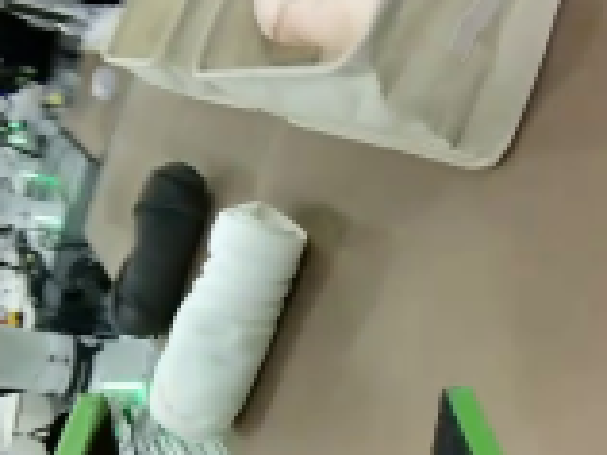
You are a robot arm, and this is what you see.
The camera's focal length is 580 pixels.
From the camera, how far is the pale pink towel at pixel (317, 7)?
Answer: 45.4 cm from the camera.
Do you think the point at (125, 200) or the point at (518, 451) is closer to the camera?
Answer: That would be the point at (518, 451).
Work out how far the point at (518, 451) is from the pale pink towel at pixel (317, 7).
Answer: About 36.2 cm.
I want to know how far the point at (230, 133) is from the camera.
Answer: Its depth is about 69.1 cm.
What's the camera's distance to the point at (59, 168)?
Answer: 234.6 cm from the camera.
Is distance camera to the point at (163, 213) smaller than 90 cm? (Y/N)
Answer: Y
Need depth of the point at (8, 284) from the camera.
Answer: Its depth is about 262.1 cm.
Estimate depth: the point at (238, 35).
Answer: It's roughly 53.3 cm from the lens.
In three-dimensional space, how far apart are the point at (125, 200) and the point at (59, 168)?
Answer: ~160.3 cm
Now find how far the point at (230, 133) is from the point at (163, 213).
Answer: About 13.2 cm.
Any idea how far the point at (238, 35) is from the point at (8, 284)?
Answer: Estimated: 255.6 cm.
